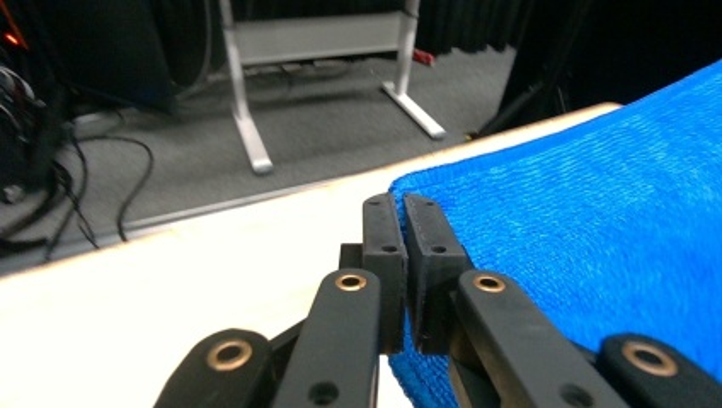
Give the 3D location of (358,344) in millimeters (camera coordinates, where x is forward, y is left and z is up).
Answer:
(56, 0, -21)

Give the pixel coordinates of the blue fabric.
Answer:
(579, 230)

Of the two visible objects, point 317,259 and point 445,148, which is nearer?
point 317,259

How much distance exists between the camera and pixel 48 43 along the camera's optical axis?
134.6 cm

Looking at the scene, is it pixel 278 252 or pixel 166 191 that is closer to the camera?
pixel 278 252

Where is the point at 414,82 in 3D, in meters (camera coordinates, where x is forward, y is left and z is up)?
(1.951, -0.281, 0.646)

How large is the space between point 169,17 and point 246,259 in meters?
1.604

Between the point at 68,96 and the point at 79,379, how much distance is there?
1.701m

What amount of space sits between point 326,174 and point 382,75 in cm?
86.3

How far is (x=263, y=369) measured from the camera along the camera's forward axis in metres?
0.055

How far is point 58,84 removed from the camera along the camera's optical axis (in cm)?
141.8

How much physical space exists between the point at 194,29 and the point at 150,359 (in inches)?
65.57

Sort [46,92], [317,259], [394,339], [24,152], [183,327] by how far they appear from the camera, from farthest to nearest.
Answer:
1. [46,92]
2. [24,152]
3. [317,259]
4. [183,327]
5. [394,339]

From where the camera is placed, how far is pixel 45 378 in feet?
0.734

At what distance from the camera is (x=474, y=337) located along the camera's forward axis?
0.207 ft

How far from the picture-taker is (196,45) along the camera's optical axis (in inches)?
62.84

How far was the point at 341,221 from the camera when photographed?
1.091ft

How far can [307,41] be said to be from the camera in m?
1.460
